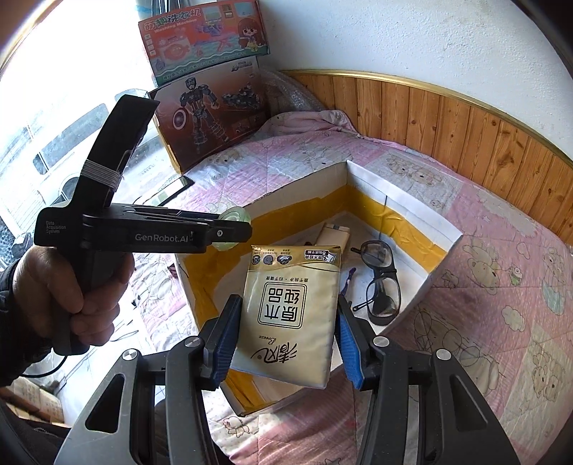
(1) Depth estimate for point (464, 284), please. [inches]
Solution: 10.9 in, roughly.
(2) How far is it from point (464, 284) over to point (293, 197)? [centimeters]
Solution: Roughly 32.4 cm in a straight line.
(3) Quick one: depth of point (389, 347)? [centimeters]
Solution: 7.2 cm, roughly.
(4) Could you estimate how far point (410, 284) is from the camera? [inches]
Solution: Looks like 11.8 in.
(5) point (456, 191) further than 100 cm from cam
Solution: no
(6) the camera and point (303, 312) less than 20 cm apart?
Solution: yes
